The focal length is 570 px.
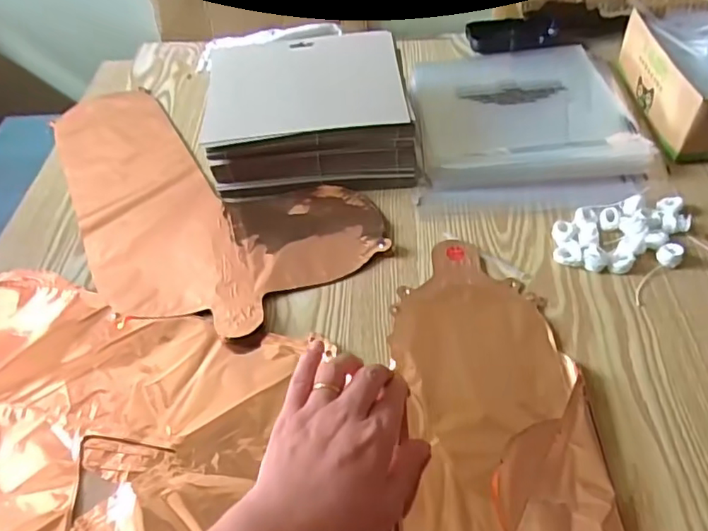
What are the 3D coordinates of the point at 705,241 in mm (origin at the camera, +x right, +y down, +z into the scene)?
(304, -21, 489)

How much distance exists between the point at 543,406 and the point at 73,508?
32.3 centimetres

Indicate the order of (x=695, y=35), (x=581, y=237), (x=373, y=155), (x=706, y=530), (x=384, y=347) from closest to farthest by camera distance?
(x=706, y=530), (x=384, y=347), (x=581, y=237), (x=373, y=155), (x=695, y=35)

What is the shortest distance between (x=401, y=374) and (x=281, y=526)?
0.154m

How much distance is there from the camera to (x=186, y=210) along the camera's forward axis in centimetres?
55.8

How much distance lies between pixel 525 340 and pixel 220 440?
0.235 meters

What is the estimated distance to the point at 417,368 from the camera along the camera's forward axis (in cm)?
42.2

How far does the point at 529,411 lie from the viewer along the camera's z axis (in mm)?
392

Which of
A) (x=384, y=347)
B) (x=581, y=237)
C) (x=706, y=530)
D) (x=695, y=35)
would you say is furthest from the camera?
(x=695, y=35)

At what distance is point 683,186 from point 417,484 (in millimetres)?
393

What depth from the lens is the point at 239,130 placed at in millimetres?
520

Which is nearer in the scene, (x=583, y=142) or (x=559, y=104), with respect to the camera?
(x=583, y=142)

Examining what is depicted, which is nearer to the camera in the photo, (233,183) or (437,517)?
(437,517)

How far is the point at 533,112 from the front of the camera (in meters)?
0.613

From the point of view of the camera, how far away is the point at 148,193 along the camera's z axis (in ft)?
1.921

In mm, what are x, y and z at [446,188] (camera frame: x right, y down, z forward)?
(91, -75, 556)

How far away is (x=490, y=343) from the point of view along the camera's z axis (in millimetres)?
433

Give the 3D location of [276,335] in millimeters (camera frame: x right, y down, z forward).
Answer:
(-62, 57, 454)

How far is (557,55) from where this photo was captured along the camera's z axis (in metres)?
0.700

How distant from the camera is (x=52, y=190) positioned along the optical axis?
1.982 feet

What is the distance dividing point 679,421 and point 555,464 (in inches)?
3.91

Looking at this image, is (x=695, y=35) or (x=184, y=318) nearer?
(x=184, y=318)

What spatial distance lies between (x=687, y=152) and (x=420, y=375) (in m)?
0.357
